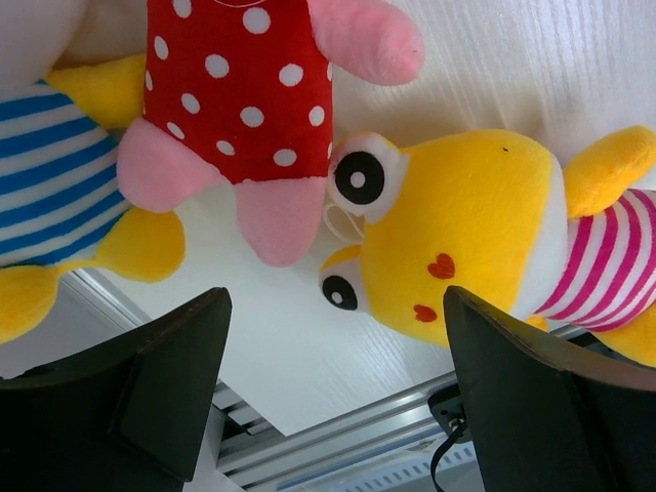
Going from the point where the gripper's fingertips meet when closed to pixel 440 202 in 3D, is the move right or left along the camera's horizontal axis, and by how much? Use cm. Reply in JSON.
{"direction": "right", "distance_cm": 4.3}

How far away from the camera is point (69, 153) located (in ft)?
0.519

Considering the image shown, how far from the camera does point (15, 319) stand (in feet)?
0.506

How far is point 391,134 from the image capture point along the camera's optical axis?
214mm

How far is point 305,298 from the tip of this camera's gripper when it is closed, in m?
0.126

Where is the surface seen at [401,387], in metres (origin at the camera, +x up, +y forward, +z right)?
(-0.117, 0.332, 0.057)

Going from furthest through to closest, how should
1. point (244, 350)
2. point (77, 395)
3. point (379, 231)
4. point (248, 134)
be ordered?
1. point (244, 350)
2. point (379, 231)
3. point (248, 134)
4. point (77, 395)

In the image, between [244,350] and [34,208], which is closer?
[34,208]

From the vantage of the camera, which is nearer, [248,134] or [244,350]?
[248,134]

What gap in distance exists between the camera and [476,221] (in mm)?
161

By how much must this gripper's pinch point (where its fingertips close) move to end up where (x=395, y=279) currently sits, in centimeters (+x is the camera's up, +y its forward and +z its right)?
(0.5, 3.0, 2.7)

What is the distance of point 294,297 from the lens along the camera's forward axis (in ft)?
0.892

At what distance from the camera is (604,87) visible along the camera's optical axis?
0.679 ft

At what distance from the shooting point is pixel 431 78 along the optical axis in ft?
0.654

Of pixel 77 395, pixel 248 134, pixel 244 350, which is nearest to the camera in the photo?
pixel 77 395

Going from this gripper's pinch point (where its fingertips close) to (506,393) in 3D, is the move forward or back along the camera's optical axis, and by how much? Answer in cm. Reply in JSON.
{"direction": "back", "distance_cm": 5.6}

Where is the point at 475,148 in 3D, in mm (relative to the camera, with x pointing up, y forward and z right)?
(41, 165, 59)

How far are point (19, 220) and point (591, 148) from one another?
0.243 meters

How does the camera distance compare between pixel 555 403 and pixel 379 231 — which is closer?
pixel 555 403

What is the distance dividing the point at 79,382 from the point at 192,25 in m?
0.111

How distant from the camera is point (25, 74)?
14.6cm

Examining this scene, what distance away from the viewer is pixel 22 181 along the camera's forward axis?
0.148 meters

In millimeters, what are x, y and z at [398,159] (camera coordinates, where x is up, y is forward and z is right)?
(38, 175, 28)

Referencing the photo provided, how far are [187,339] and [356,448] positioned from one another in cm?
31.9

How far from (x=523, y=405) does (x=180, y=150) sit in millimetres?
148

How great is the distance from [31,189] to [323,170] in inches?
4.40

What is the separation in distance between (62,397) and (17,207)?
0.125 metres
